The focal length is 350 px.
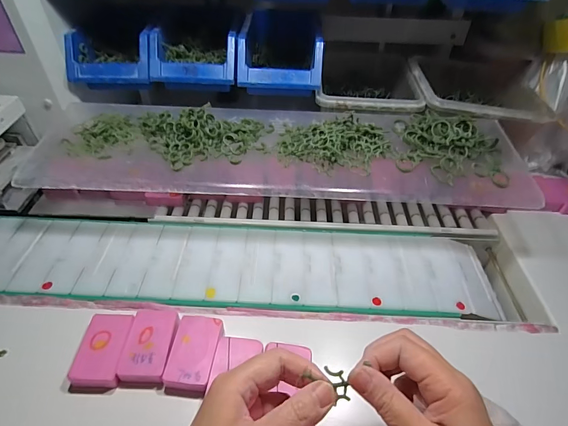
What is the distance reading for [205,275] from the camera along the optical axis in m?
0.42

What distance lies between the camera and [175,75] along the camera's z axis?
50.7 centimetres

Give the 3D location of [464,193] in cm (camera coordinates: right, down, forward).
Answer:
(21.3, -2.3, 41.0)

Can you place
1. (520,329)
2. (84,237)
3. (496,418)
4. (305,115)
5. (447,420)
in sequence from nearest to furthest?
(447,420) < (496,418) < (520,329) < (84,237) < (305,115)

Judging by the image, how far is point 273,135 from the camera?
464mm

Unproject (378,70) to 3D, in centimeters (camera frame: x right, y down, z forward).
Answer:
(18.0, -27.3, 66.3)

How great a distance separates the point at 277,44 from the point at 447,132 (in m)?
0.33

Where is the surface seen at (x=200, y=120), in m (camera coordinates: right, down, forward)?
(-0.104, -0.116, 0.435)

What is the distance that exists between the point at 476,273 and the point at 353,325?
182 mm

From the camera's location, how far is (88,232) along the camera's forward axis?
1.521ft

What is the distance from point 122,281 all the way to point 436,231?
1.381 ft

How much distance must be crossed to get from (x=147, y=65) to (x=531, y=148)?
624 mm

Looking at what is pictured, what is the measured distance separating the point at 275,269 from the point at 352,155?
0.17 m

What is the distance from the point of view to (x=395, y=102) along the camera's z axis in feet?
1.69

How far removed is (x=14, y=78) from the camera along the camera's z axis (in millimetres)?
504

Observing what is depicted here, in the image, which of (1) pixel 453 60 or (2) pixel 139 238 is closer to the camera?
(2) pixel 139 238

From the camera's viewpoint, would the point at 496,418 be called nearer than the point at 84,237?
Yes

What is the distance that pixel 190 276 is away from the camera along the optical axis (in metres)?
0.42

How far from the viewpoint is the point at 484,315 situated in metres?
0.40

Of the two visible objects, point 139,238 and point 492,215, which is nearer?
point 139,238

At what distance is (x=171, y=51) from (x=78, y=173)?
238 mm

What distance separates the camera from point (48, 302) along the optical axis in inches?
15.45

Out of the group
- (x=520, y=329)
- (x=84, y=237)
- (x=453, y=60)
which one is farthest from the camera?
(x=453, y=60)
